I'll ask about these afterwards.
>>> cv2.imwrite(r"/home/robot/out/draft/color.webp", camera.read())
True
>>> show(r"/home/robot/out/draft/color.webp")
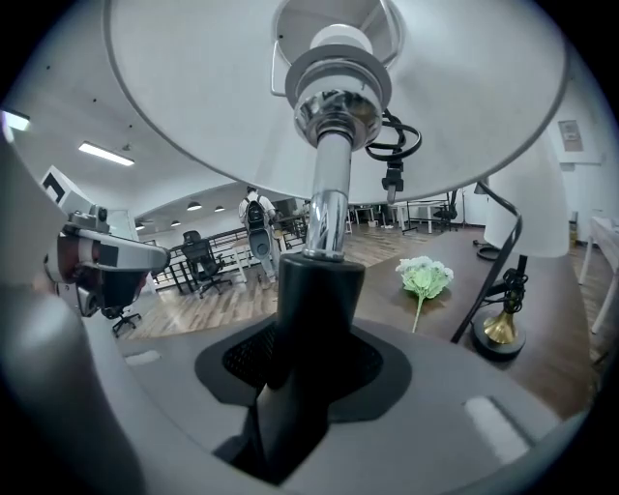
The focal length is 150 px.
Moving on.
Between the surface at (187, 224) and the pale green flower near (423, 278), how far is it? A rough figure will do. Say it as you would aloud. six thousand two hundred twenty-nine millimetres
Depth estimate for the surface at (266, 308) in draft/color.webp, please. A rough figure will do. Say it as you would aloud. one thousand six hundred seventy-three millimetres
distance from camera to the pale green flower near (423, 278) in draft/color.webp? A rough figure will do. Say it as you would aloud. three hundred fifty-three millimetres
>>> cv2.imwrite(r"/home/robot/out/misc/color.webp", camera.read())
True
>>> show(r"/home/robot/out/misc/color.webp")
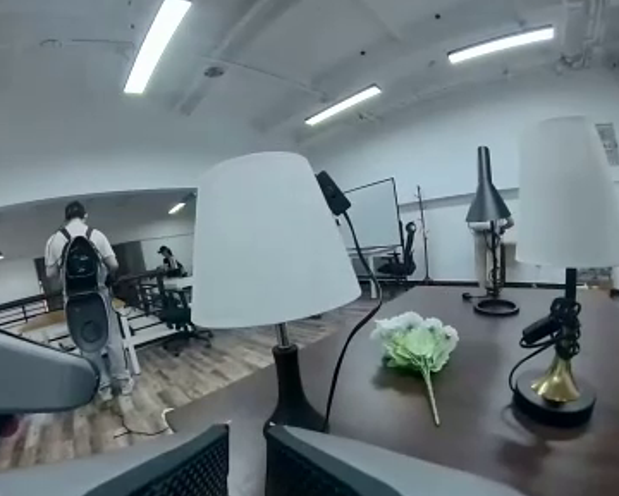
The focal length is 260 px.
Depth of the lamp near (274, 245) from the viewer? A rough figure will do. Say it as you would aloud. two hundred forty-nine millimetres
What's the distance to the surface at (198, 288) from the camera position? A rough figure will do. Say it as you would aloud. two hundred sixty-seven millimetres
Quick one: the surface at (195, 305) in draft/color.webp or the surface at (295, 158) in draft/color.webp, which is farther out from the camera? the surface at (195, 305) in draft/color.webp
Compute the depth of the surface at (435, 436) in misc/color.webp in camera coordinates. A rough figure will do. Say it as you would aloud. two hundred seventy-eight millimetres
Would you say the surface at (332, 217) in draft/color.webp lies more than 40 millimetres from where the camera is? yes
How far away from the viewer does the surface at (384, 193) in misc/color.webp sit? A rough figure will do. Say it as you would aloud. three thousand five hundred twenty-seven millimetres
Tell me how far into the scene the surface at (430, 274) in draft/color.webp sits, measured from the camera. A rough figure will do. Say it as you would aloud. three hundred fifty-three millimetres
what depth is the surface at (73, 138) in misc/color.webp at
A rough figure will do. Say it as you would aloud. two thousand four hundred millimetres
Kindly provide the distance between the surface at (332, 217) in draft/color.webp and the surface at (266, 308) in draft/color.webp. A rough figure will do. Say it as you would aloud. one thousand eight hundred seventy-six millimetres
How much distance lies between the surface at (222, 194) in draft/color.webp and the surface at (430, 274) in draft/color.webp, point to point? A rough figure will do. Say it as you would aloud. five thousand five hundred twenty-two millimetres
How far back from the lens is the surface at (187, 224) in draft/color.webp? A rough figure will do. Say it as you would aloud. four thousand three hundred forty-three millimetres
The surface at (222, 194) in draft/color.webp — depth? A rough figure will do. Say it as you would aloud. four thousand three hundred ninety-seven millimetres
